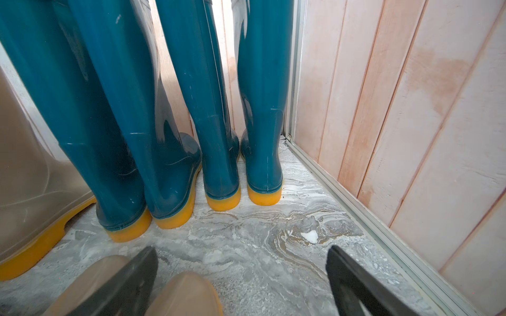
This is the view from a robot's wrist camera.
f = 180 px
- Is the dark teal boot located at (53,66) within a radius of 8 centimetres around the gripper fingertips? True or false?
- False
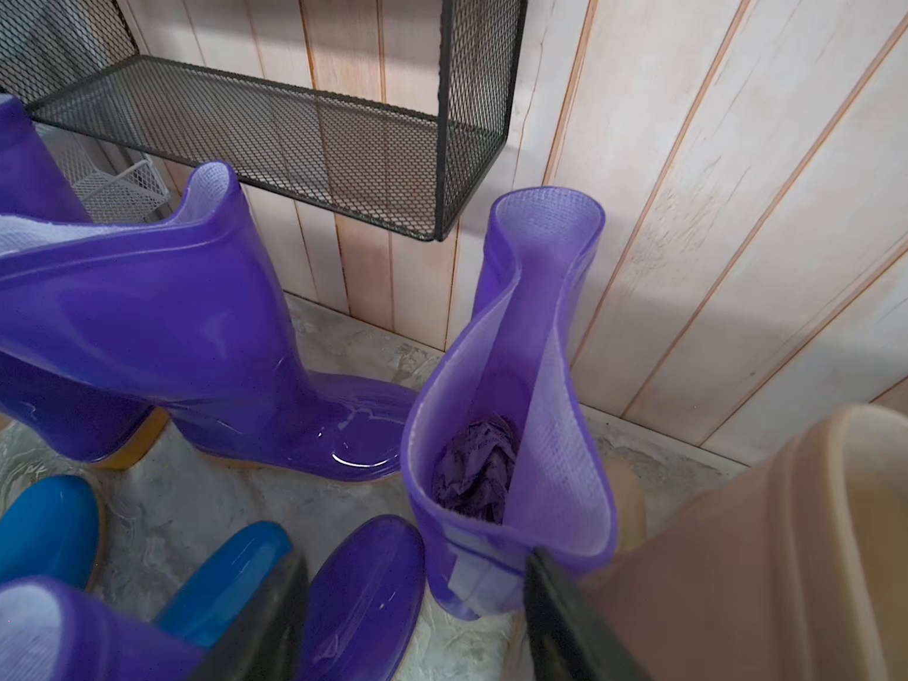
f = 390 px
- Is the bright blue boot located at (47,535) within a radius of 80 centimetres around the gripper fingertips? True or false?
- True
